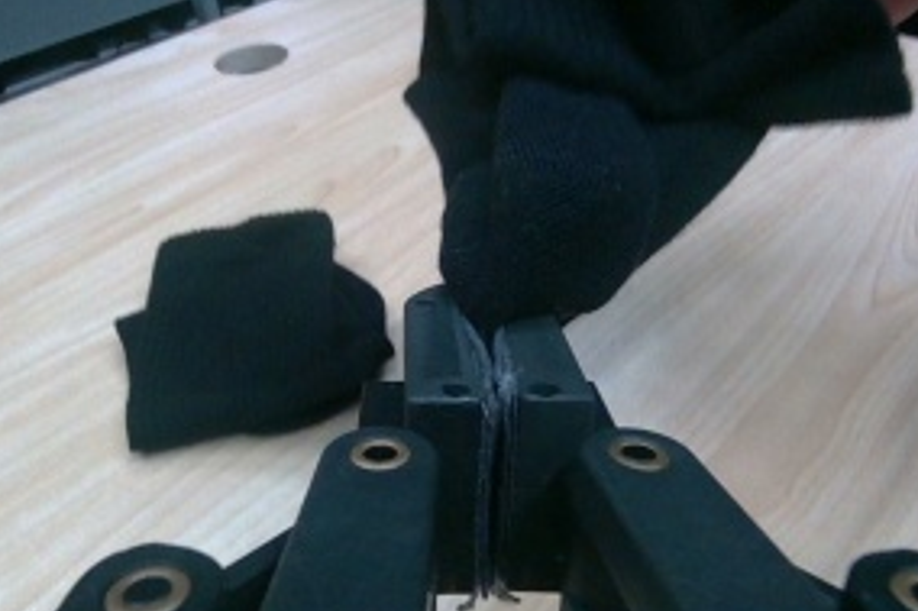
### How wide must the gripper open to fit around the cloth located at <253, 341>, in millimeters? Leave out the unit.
94

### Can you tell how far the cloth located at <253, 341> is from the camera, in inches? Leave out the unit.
9.3

